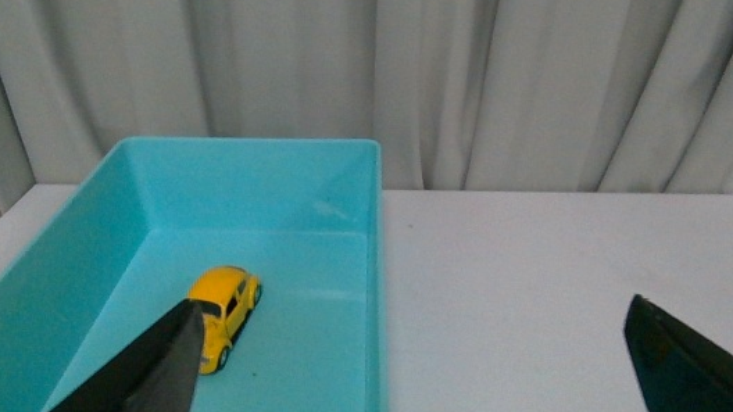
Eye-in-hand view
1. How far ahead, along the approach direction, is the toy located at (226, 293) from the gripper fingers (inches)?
8.7 inches
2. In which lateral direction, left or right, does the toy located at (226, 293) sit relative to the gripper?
Left
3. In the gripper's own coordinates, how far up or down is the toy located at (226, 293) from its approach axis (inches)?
7.4 inches down
